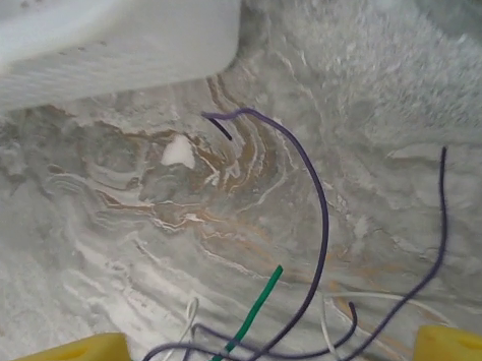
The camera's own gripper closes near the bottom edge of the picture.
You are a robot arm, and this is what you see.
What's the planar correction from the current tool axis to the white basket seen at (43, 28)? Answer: Shift 6.3 cm left and 6.8 cm up.
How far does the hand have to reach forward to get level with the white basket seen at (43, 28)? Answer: 4.9 cm from the fingertips.
